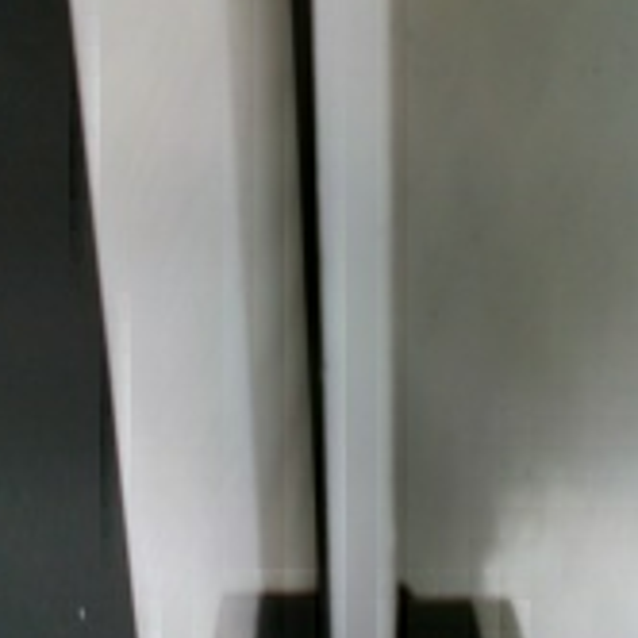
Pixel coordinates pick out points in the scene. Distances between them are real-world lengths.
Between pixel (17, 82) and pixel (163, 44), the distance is 2.1 inches.
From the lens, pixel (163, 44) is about 3.0 inches away.
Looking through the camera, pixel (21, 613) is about 5.4 inches away.
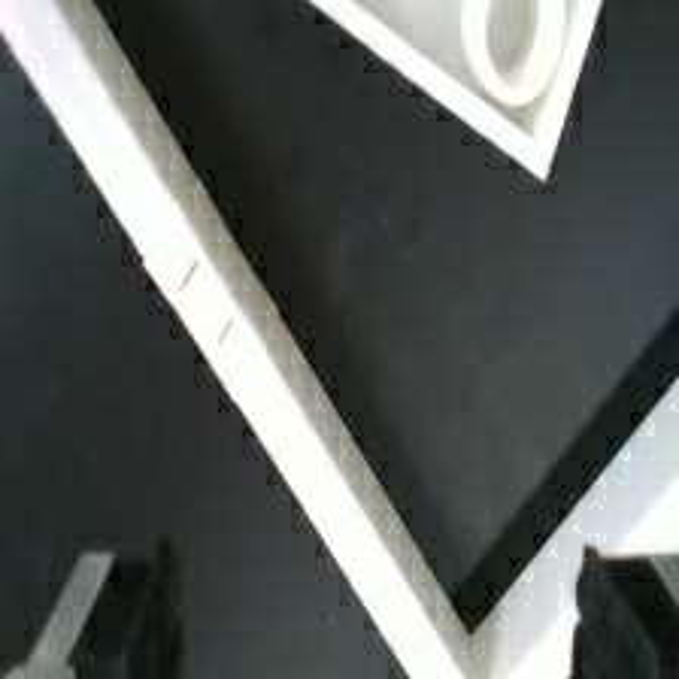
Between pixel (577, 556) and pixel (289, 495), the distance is 5.7 inches.
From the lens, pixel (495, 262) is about 8.9 inches away.
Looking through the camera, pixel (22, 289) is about 9.2 inches away.
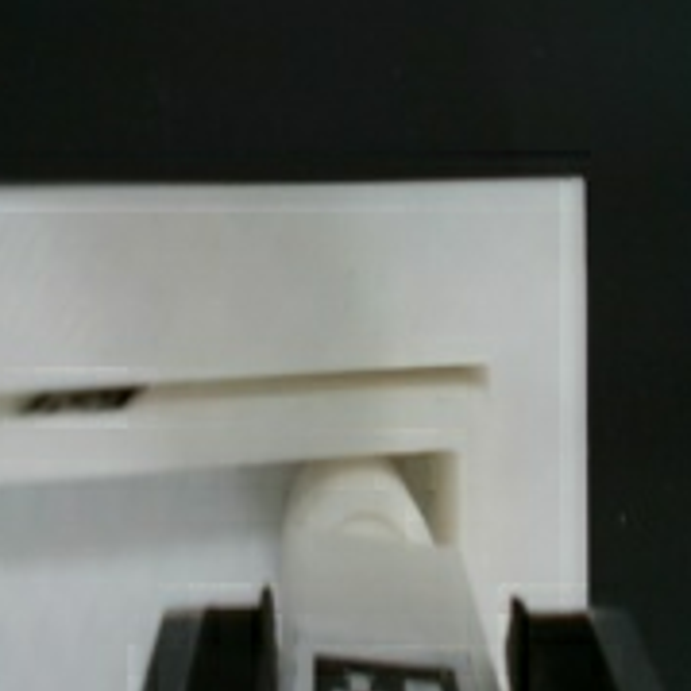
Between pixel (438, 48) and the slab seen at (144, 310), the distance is 3.0 inches.
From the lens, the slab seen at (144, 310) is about 4.4 inches away.
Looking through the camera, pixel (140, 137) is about 5.4 inches away.
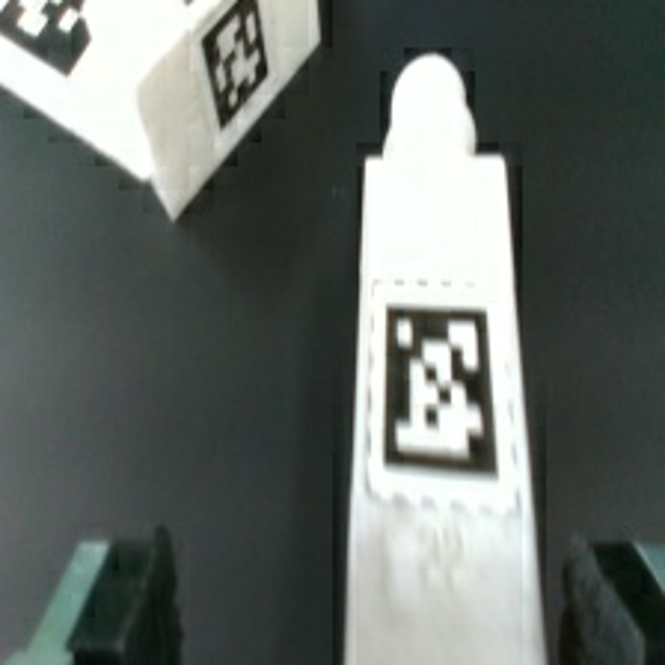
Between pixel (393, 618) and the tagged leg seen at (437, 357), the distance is 1.1 inches.
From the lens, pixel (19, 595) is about 4.5 inches away.
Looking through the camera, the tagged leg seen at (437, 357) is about 3.5 inches away.
